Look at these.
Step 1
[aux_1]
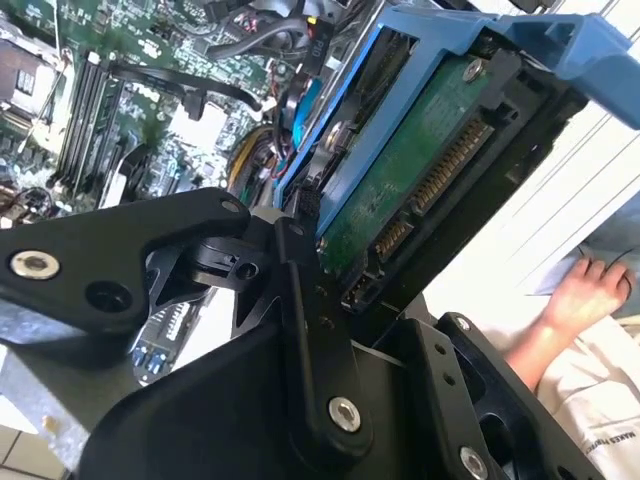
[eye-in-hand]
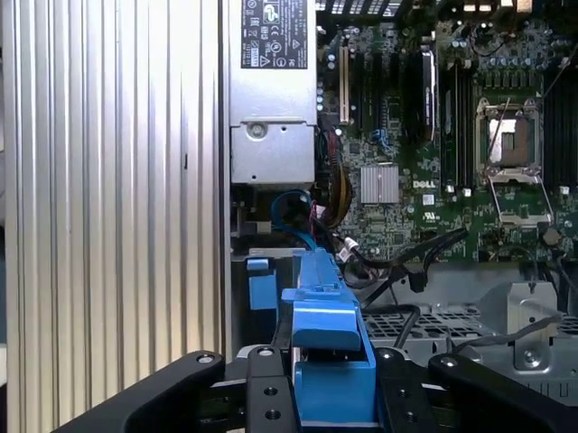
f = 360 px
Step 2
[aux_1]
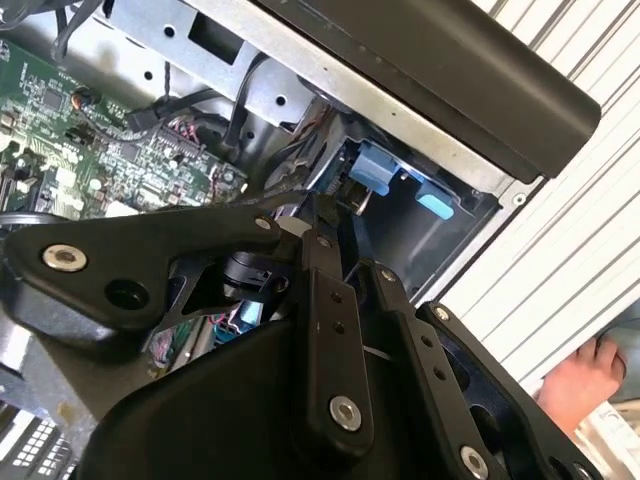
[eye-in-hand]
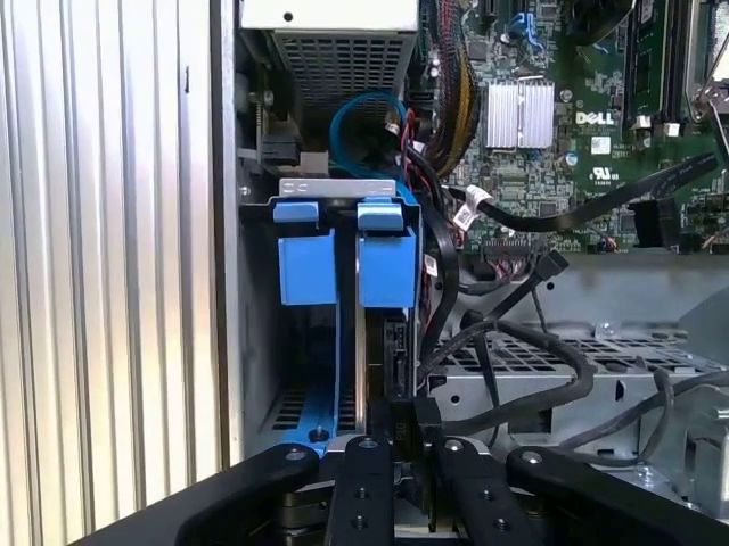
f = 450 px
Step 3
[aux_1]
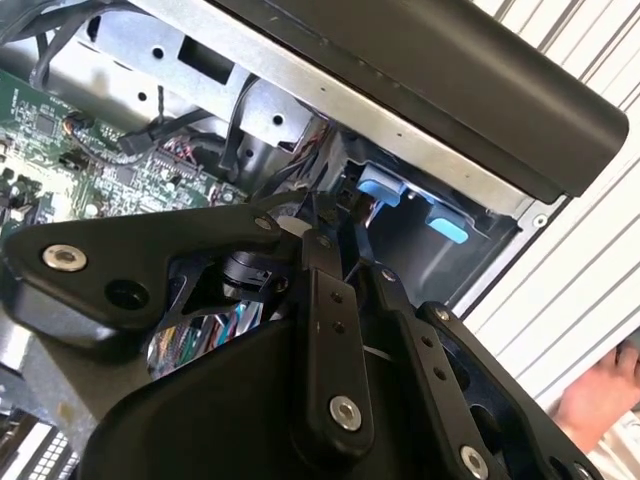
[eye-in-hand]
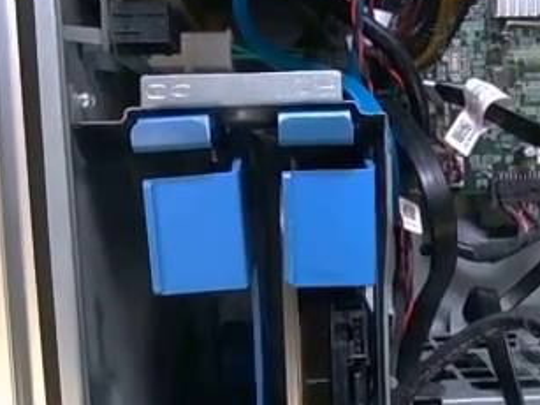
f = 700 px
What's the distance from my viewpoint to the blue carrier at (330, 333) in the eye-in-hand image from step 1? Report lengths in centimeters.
About 10.6 cm.

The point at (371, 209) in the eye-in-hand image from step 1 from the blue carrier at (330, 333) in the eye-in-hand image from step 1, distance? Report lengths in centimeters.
Looks like 32.4 cm.

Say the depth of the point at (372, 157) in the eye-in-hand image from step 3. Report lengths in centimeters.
15.7 cm.

